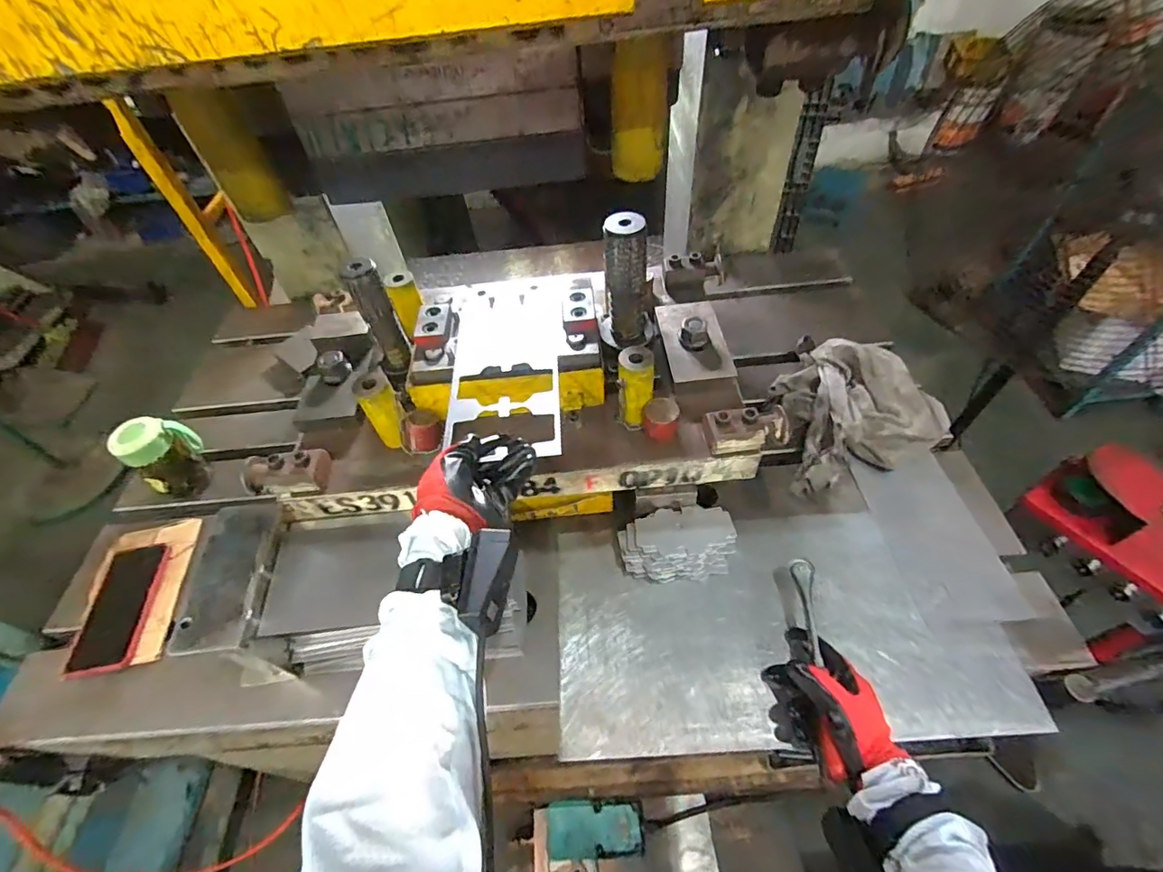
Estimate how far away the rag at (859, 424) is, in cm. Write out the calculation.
Opposite edges: (796, 472), (949, 427)
Physical span ≈ 23.3 cm
Apparent span = √((949 − 796)² + (472 − 427)²) = 159 px
Focal length ≈ 510 px
Distance from the camera = focal length × physical span ÷ apparent span = 510 × 23.3 ÷ 159 = 74.7 cm
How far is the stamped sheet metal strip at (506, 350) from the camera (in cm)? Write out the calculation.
Opposite edges: (539, 286), (539, 457)
Physical span ≈ 20.0 cm
Apparent span = 457 − 286 = 171 px
Distance from the camera = focal length × physical span ÷ apparent span = 510 × 20.0 ÷ 171 = 59.6 cm
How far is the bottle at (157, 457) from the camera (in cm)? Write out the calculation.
Opposite edges: (120, 424), (202, 492)
Physical span ≈ 15.5 cm
Apparent span = √((202 − 120)² + (492 − 424)²) = 107 px
Distance from the camera = focal length × physical span ÷ apparent span = 510 × 15.5 ÷ 107 = 73.9 cm
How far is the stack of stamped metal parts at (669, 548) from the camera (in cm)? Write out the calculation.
Opposite edges: (619, 550), (737, 536)
Physical span ≈ 14.7 cm
Apparent span = √((737 − 619)² + (550 − 536)²) = 119 px
Distance from the camera = focal length × physical span ÷ apparent span = 510 × 14.7 ÷ 119 = 63.0 cm
